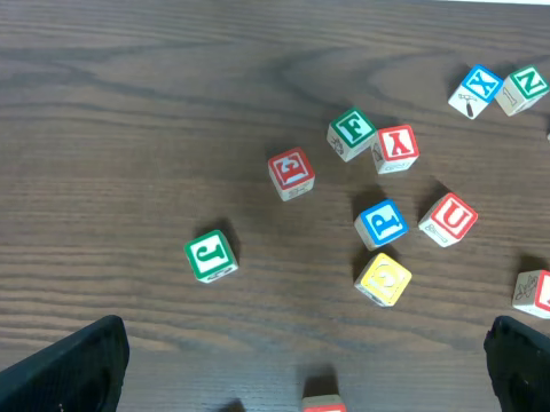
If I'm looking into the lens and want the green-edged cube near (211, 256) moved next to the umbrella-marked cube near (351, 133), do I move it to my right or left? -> left
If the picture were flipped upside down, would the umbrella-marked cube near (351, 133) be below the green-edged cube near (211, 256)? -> yes
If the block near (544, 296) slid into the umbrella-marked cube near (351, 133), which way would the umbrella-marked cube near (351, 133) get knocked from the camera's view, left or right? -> left
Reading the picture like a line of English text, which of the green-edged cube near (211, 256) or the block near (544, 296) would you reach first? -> the green-edged cube
